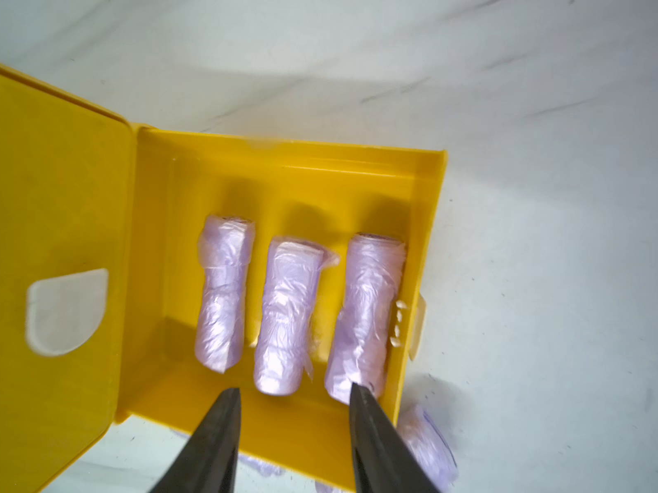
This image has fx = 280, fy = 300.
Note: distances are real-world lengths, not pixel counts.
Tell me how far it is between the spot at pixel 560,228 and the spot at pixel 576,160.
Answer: about 1.5 inches
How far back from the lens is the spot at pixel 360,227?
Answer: about 8.1 inches
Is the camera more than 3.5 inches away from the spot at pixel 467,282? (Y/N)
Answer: Y
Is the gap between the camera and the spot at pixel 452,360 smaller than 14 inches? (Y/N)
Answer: Y
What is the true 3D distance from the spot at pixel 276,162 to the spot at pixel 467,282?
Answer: about 6.2 inches
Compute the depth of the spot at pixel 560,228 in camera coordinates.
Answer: about 7.5 inches
